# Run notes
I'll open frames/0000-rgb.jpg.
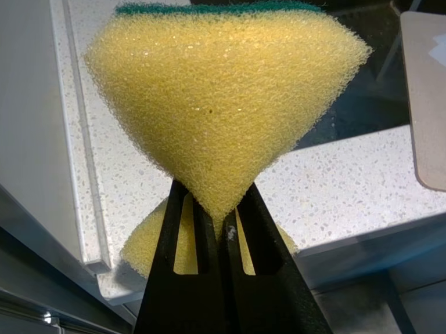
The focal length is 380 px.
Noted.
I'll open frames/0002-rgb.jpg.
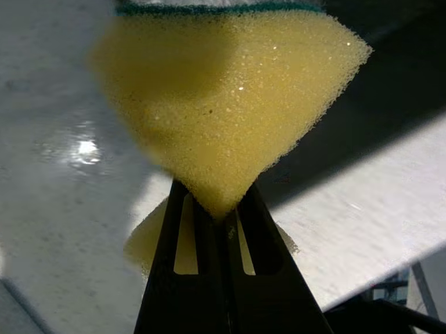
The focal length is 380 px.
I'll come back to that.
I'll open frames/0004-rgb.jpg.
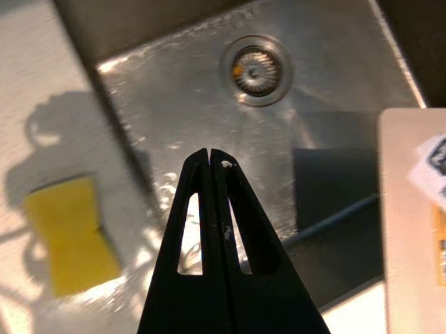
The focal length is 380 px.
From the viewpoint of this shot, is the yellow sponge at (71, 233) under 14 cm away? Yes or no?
no
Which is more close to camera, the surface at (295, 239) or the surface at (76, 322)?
the surface at (76, 322)
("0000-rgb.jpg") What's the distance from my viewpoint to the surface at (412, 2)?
around 79.9 cm
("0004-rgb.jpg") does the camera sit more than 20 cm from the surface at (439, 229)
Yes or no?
yes
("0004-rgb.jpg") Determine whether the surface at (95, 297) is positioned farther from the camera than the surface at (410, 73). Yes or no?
no
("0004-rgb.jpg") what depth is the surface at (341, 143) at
around 62.8 cm
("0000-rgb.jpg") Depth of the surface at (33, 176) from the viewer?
around 19.7 cm
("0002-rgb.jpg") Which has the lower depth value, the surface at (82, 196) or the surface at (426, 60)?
the surface at (82, 196)
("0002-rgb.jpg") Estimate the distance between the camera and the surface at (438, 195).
around 28.9 cm
